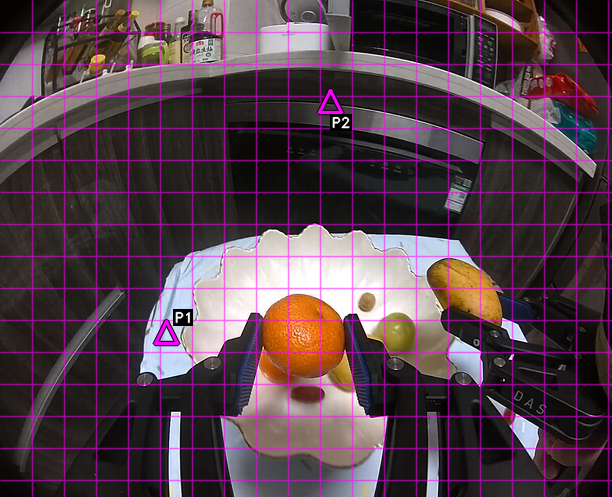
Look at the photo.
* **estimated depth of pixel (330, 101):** 39.3cm
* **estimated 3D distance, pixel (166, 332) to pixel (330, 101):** 49.1cm
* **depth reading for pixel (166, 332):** 25.1cm
